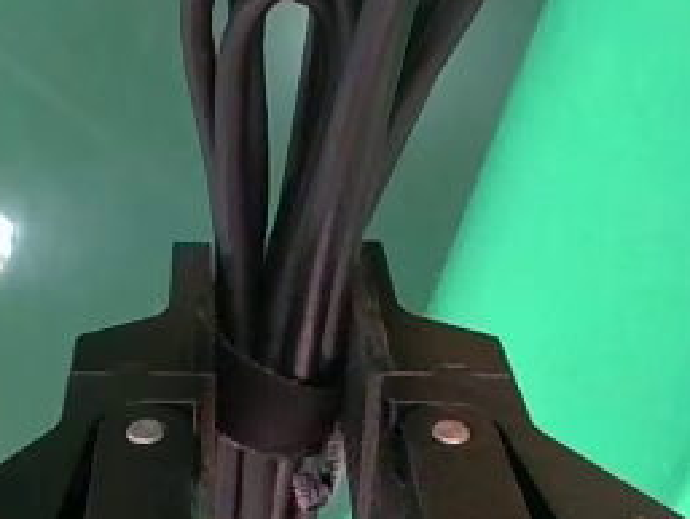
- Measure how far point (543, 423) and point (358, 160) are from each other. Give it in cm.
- 31.9 centimetres
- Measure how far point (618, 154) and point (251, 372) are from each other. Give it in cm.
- 28.1 centimetres
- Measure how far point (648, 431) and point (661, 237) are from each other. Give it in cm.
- 6.9 centimetres
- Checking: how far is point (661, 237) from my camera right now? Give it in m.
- It's 0.402 metres away.
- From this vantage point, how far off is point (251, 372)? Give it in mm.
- 150 millimetres, roughly.
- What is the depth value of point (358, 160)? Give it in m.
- Depth: 0.142 metres.
